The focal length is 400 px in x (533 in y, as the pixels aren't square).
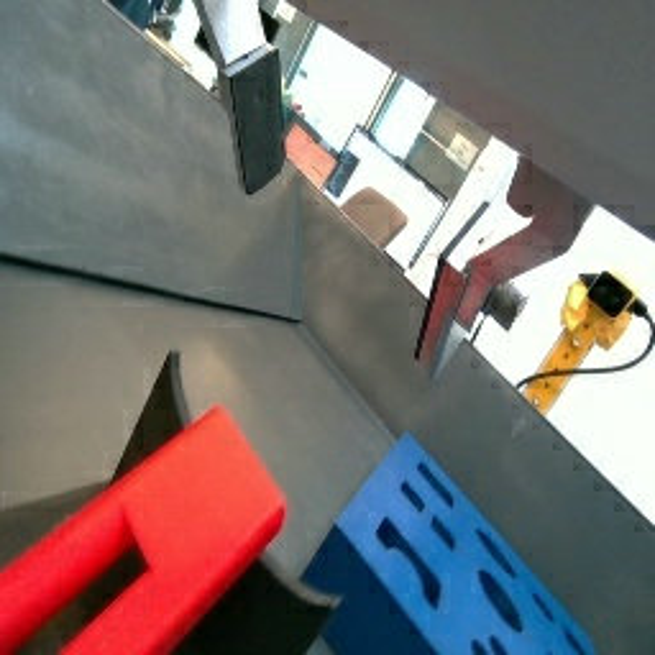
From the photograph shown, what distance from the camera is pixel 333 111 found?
326.9 cm

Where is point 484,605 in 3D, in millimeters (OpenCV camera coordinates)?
(122, 155, 294)

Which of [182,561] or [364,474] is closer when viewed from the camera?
[182,561]

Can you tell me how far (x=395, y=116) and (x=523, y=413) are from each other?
2.933 metres

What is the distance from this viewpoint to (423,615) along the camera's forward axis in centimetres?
23.5

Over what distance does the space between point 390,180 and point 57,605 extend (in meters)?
2.530

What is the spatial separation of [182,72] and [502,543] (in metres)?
0.525

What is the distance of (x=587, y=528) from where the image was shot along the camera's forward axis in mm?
476

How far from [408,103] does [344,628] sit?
3.243 m

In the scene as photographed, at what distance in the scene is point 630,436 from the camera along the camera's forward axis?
88.70 inches

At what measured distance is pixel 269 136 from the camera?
0.153m

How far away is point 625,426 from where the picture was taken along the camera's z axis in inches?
89.54

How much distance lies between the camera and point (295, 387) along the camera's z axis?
0.472m

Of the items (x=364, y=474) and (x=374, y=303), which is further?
(x=374, y=303)

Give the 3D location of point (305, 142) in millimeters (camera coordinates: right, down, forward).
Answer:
(-98, -960, 2751)

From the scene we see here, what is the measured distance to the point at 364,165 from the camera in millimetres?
2602

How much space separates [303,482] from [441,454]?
27.0 centimetres

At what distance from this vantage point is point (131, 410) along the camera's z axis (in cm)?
27.2

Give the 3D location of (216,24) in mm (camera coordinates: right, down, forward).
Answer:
(-33, -73, 127)

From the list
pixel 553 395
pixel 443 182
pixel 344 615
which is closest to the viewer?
pixel 344 615

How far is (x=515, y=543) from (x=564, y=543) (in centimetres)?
5.4

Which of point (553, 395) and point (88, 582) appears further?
point (553, 395)

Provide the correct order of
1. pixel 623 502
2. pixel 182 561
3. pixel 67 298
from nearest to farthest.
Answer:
pixel 182 561
pixel 67 298
pixel 623 502
